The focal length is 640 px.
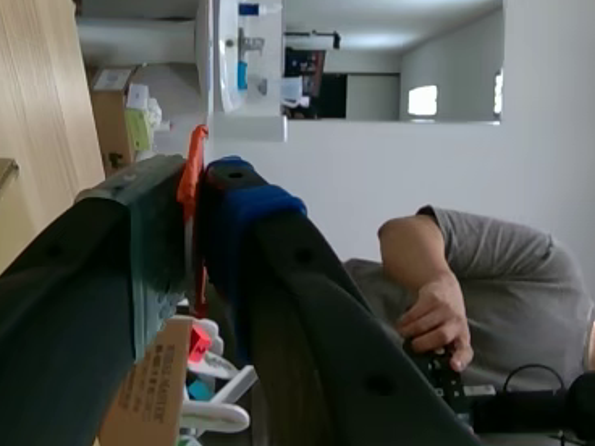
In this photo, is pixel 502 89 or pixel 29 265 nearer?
pixel 29 265

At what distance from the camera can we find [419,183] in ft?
8.74

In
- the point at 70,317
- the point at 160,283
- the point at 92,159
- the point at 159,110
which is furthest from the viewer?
the point at 159,110

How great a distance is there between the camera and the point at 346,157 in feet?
8.68

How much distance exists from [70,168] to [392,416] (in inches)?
20.42

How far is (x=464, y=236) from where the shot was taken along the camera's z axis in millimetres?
1038

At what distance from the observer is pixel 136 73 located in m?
2.28

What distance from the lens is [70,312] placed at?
81 millimetres

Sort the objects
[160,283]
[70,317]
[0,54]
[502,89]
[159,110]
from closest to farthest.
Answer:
1. [70,317]
2. [160,283]
3. [0,54]
4. [159,110]
5. [502,89]

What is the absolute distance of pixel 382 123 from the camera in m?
2.62

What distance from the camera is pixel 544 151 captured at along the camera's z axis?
2.63m

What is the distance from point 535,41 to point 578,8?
20.6 cm

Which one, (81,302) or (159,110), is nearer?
(81,302)

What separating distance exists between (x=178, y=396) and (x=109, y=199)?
2.084 feet

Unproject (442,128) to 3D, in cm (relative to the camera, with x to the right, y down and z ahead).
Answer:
(59.4, -39.3, 262.0)

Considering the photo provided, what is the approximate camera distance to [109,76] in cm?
216.6

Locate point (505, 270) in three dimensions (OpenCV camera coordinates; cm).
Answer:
(33.6, 7.5, 106.0)

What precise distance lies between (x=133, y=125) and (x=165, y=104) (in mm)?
295

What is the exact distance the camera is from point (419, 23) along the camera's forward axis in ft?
9.14

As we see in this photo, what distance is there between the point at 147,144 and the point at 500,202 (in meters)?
1.46

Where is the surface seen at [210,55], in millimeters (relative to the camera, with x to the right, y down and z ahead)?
(-306, -592, 2179)

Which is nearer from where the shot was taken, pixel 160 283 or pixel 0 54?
pixel 160 283
